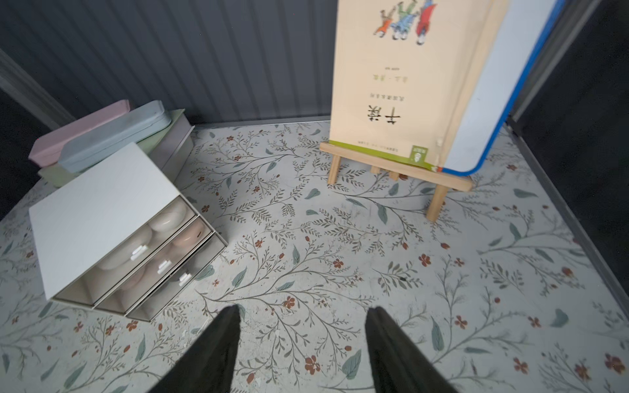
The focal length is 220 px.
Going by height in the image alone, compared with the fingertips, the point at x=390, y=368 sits lower.
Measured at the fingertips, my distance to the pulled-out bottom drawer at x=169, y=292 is 351 mm.
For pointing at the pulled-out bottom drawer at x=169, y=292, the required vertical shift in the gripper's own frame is down.
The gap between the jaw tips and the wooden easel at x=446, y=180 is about 281 mm.
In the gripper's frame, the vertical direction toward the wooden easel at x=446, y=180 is down.
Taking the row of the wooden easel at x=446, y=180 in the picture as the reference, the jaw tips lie below it.
